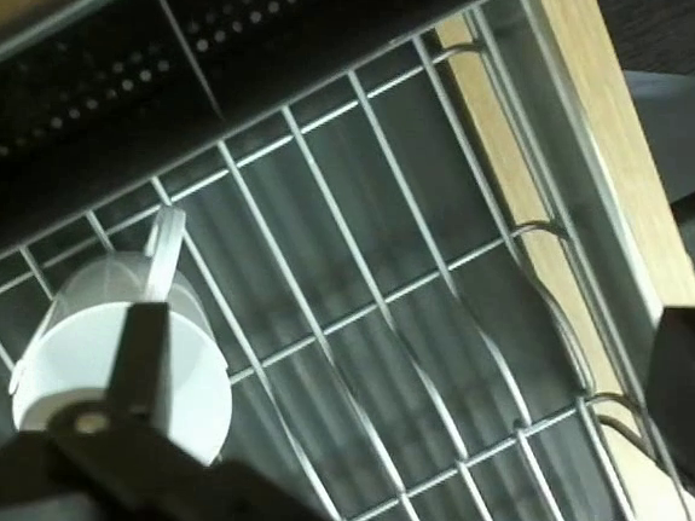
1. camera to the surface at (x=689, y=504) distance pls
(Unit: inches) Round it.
Roughly 17 inches from the viewpoint.
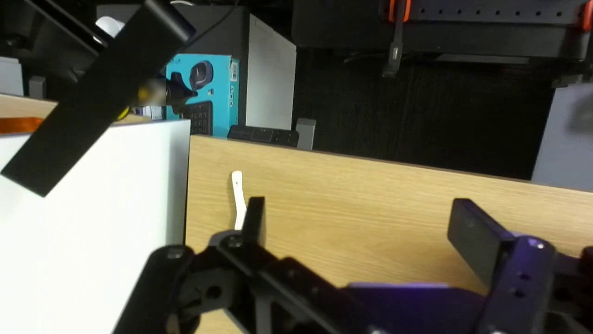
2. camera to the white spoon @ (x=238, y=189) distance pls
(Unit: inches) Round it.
Roughly 23 inches from the viewpoint.
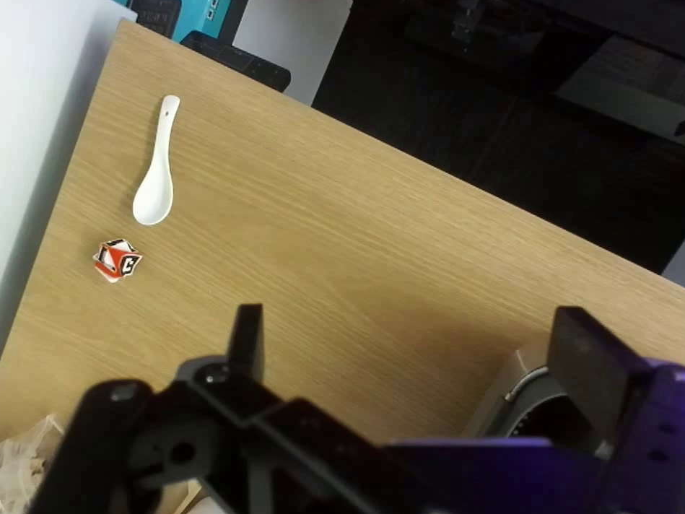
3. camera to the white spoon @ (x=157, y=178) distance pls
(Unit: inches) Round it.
Roughly 22 inches from the viewpoint.
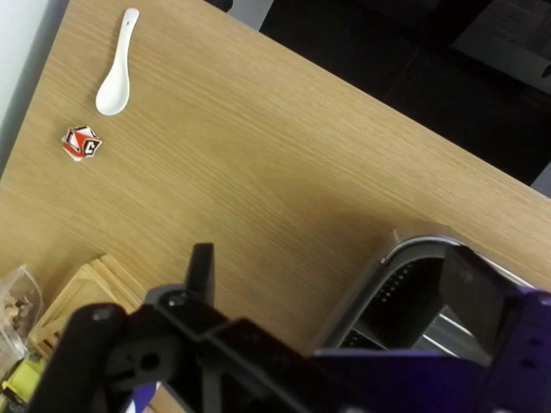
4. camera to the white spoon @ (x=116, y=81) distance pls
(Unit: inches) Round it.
Roughly 21 inches from the viewpoint.
